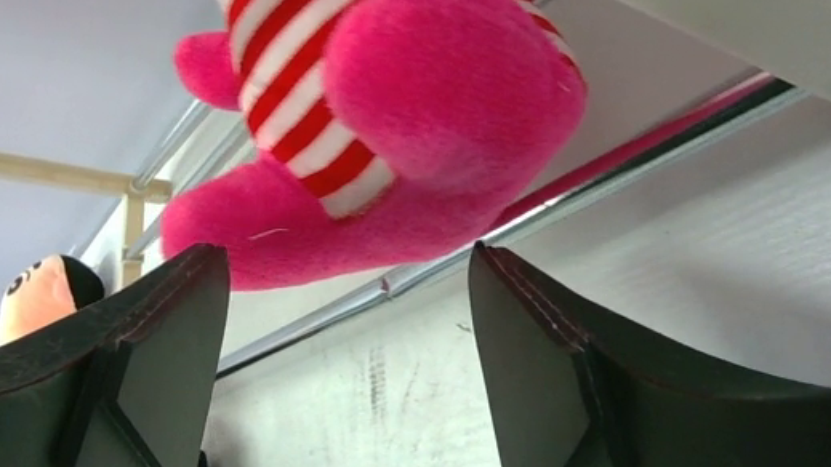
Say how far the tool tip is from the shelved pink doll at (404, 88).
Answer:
5.0 cm
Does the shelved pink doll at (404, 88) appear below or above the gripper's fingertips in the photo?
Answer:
above
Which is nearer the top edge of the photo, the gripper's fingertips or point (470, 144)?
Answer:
point (470, 144)
